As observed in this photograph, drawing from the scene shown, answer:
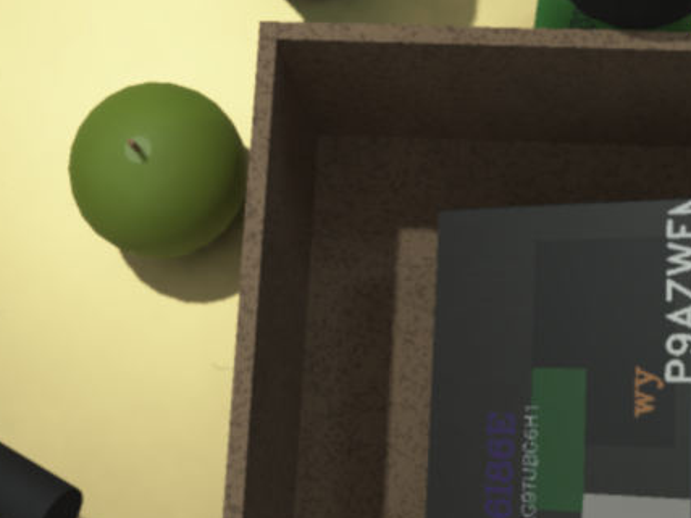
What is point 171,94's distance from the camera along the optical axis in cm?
47.7

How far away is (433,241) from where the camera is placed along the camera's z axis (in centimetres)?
51.0

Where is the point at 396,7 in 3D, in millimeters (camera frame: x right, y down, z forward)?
(22, -108, 532)

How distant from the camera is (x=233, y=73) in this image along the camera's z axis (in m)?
0.53

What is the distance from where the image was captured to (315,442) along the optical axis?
0.50 metres

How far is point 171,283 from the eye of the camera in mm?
521

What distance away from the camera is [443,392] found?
44.4 cm

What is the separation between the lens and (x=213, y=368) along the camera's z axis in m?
0.51

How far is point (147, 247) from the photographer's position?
1.575 ft

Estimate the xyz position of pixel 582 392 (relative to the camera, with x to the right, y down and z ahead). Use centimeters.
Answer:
(8.0, 4.6, 42.0)

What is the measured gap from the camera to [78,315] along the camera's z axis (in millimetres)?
522
